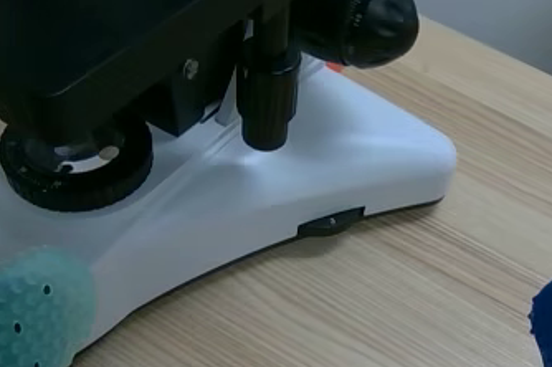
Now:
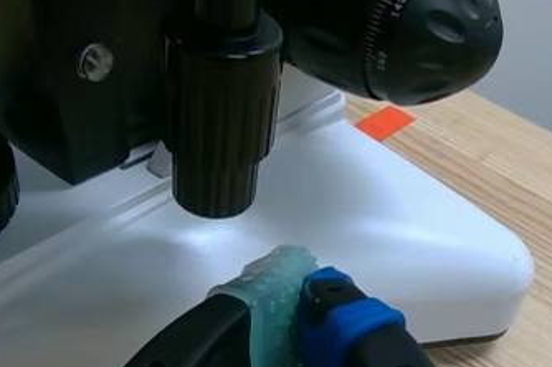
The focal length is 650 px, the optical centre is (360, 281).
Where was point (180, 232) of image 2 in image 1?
[243, 157]
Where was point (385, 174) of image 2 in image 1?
[357, 103]
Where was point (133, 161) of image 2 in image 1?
[206, 116]
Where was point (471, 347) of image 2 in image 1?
[422, 210]
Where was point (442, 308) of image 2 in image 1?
[400, 187]
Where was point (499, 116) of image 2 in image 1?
[438, 32]
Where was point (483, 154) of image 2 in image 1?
[426, 67]
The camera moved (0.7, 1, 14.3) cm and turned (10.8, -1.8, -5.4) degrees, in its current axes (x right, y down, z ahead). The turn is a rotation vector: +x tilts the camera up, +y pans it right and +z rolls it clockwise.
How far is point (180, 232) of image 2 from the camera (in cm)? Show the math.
Match in image 1: (243, 157)
Lens distortion: small
With the camera's turn undone = (243, 157) rotated by (-10.8, 1.8, 5.4) degrees = (272, 272)
Shift in x = 272 - 180 = 92 px
Pixels from centre = 272 - 360 = -88 px
Depth = (focal length * move right - pixels from centre * move ahead) / shift = (650 * 0.7 - (-88) * 14.3) / 92 = (455 - (-1258.4)) / 92 = 1713.4 / 92 = 18.6 cm
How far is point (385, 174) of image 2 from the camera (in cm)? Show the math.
Match in image 1: (357, 103)
Lens distortion: small
With the camera's turn undone = (357, 103) rotated by (-10.8, 1.8, 5.4) degrees = (388, 231)
Shift in y = 231 - 174 = 57 px
Pixels from centre = 231 - 281 = -50 px
Depth = (focal length * move down - pixels from centre * move ahead) / shift = (650 * 1 - (-50) * 14.3) / 57 = (650 - (-715)) / 57 = 1365 / 57 = 23.9 cm
